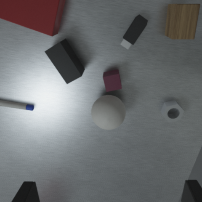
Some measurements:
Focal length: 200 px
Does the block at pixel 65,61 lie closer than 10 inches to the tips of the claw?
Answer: yep
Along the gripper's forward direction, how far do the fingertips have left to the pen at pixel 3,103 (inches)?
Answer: It's 9.0 inches.
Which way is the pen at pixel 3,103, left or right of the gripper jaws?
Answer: Left!
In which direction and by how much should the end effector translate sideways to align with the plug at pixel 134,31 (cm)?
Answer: 3.6 centimeters right, roughly.
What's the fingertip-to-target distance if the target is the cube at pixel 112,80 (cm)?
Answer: The cube at pixel 112,80 is 21.1 centimeters away.
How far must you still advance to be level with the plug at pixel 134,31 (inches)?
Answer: Around 8.9 inches forward.
